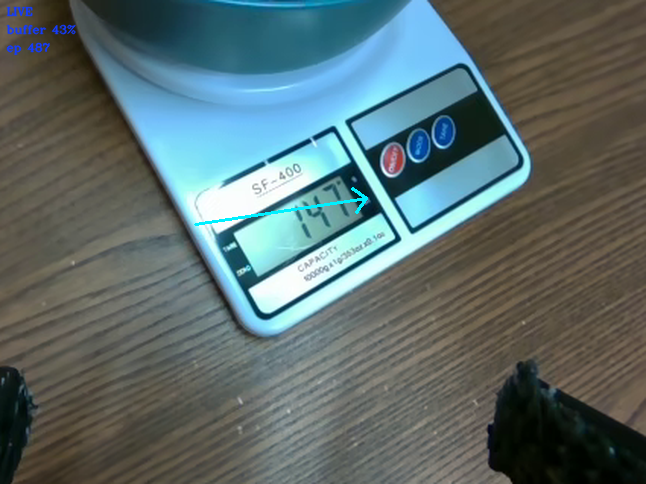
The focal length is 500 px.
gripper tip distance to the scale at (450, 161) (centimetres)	16
